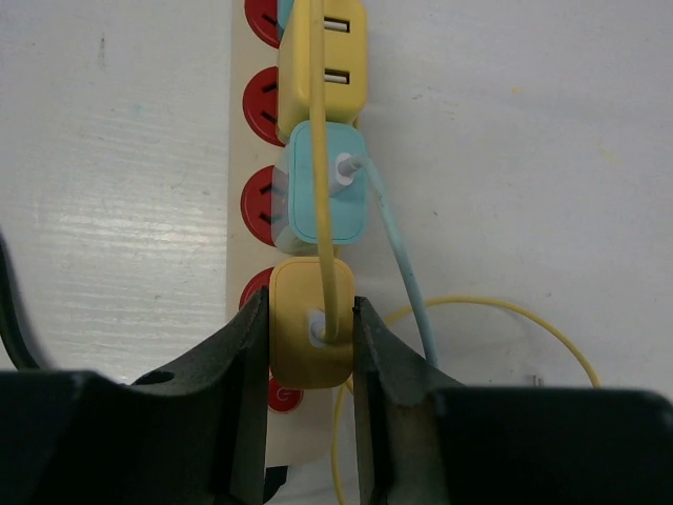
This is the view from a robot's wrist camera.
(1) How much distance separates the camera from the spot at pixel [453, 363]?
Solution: Around 0.217 metres.
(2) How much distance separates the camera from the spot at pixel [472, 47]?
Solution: Around 0.232 metres.
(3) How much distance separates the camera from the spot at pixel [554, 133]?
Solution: Around 0.237 metres.
